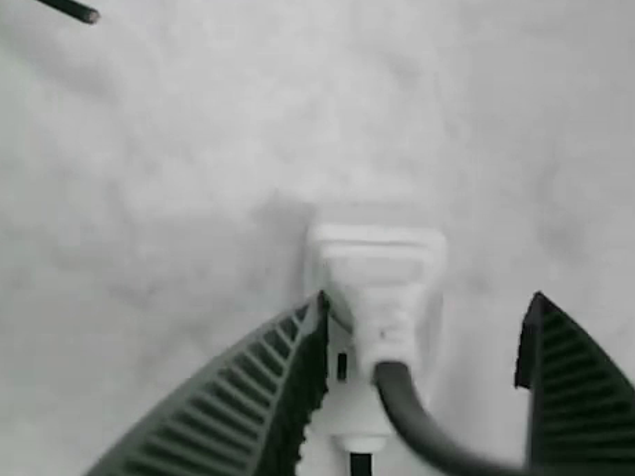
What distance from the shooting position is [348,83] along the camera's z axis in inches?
5.30

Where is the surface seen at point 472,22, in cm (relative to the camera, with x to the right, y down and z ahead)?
(3.2, -4.5, 12.6)

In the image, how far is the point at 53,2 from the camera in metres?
0.124

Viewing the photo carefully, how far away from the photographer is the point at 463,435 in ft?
0.530

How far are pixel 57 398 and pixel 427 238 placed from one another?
4.03 inches

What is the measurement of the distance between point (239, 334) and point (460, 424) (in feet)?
0.198

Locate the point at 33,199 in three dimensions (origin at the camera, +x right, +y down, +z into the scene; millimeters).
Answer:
(-67, -9, 152)

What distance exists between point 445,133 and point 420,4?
2.8cm

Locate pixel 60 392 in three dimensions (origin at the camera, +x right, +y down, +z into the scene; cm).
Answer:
(-6.5, 3.9, 16.6)

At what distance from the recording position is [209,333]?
159 mm

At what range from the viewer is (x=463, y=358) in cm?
15.4

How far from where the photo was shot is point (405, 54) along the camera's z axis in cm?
13.0

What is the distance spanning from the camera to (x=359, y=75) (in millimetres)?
133

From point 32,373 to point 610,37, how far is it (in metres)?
0.158

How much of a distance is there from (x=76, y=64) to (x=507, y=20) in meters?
0.094

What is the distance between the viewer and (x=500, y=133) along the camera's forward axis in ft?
0.439

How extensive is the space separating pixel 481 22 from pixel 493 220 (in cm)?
4.4

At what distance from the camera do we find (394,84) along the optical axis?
13.3cm
